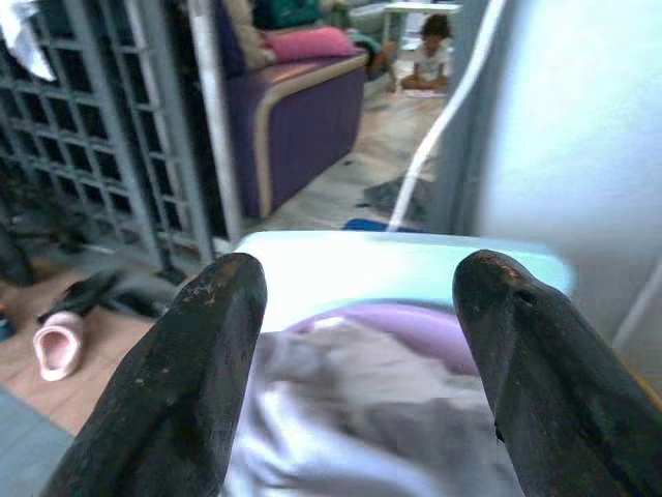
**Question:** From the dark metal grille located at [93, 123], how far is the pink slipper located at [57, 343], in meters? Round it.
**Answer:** My estimate is 0.58 m.

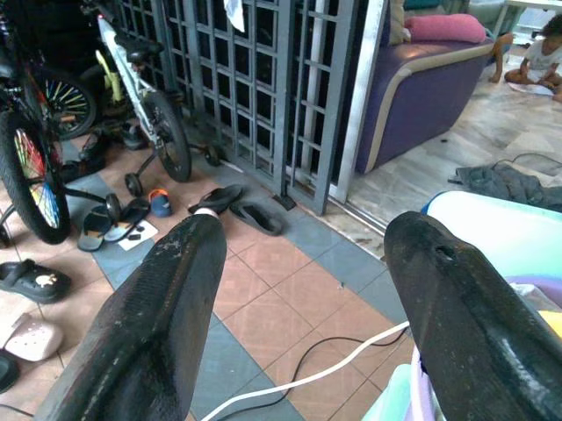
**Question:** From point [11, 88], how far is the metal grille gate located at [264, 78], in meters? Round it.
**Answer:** My estimate is 0.78 m.

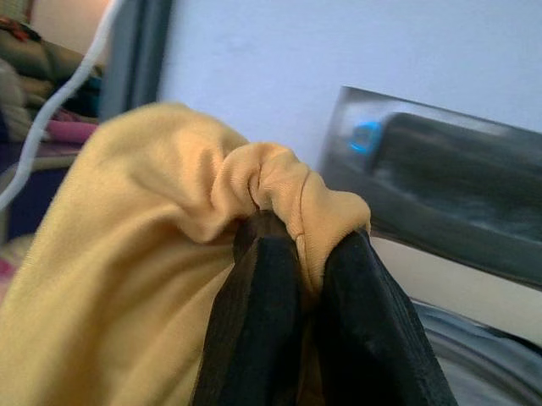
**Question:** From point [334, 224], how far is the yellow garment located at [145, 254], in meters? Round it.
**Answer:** My estimate is 0.05 m.

